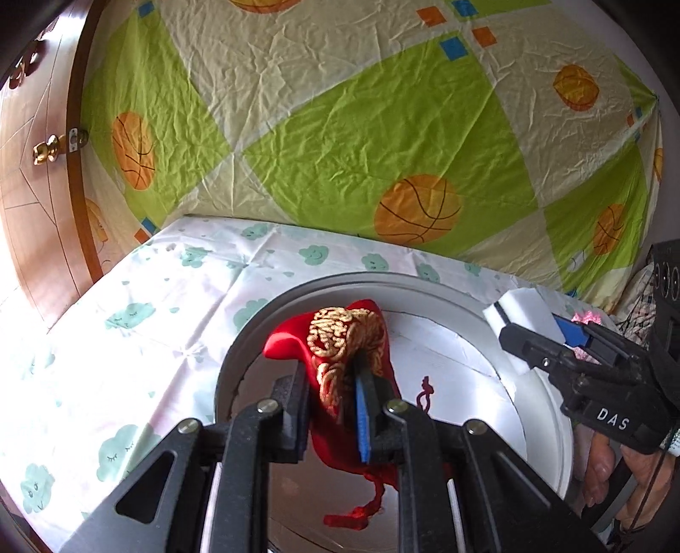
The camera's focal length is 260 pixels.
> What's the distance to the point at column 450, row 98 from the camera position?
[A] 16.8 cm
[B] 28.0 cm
[B] 28.0 cm
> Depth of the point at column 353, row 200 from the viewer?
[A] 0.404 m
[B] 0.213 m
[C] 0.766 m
[A] 0.404 m
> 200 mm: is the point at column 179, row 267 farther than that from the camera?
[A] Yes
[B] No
[A] Yes
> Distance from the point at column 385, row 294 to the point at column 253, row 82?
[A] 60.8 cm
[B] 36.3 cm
[B] 36.3 cm
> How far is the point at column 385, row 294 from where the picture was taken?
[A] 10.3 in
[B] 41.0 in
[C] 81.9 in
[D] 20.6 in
[A] 10.3 in
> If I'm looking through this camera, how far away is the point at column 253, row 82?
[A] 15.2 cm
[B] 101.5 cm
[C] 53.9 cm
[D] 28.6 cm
[D] 28.6 cm
